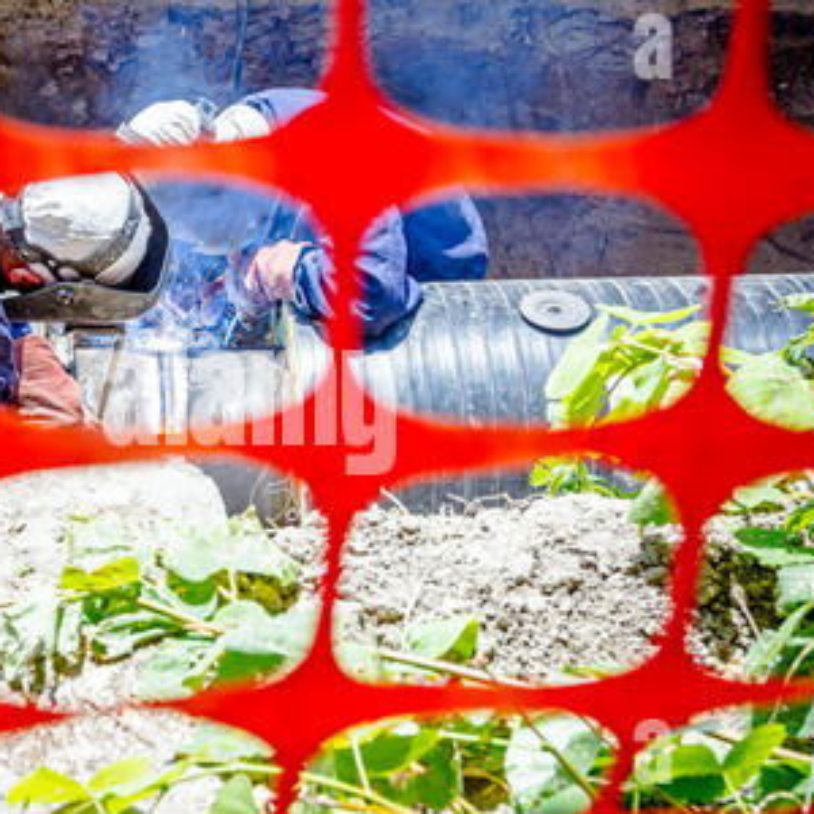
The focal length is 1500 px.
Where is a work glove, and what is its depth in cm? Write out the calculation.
Pixel: (47, 386)
Endpoints: (20, 340), (69, 424)
Size in the image = √((69 − 20)² + (424 − 340)²) = 97 px
Physical size ≈ 16.3 cm
Distance = focal length × physical size / size in the image = 1500 × 16.3 / 97 = 252.1 cm
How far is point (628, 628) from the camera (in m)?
1.466
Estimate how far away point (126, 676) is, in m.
1.410
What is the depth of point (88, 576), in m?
1.390
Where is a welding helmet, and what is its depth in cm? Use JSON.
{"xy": [85, 248], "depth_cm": 233.2}
